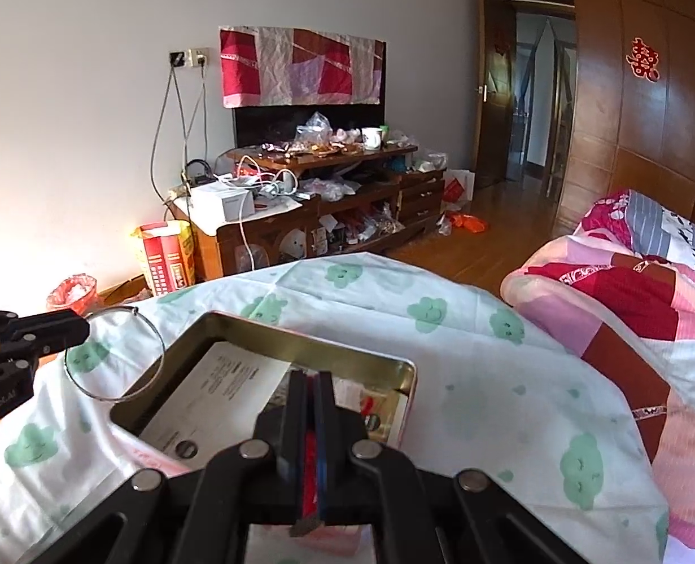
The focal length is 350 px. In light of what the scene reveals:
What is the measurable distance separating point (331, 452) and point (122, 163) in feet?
4.956

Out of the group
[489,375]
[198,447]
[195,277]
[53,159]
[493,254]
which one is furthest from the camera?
[493,254]

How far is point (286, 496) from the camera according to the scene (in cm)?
6.3

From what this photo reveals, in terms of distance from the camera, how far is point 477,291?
1.404 ft

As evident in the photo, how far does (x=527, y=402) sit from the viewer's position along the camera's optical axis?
277 millimetres

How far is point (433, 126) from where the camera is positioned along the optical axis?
7.763ft

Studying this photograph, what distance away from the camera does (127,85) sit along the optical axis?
1020 mm

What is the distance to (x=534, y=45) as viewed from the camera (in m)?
2.963

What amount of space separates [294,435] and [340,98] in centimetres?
176.5

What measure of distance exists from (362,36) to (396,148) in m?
0.766

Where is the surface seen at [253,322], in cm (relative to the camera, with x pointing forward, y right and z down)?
(30.2, -8.4, 3.6)

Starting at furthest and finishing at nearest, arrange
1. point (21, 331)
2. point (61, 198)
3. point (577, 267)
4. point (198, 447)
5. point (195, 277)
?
point (195, 277) → point (61, 198) → point (577, 267) → point (198, 447) → point (21, 331)

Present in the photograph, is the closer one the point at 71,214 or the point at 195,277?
the point at 71,214

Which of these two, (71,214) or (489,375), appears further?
(71,214)

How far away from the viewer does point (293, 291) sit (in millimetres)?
409

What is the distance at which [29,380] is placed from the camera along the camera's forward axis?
0.329 feet

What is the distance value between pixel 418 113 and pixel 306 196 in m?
1.385

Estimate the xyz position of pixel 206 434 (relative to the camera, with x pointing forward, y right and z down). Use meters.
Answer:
(0.241, -0.110, 0.123)

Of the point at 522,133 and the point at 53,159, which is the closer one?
the point at 53,159

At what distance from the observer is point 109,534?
4.2 centimetres

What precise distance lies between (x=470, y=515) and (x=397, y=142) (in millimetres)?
1752

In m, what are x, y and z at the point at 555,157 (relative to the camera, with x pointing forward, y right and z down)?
(3.618, 2.677, -1.576)

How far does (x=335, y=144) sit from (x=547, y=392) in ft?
4.404
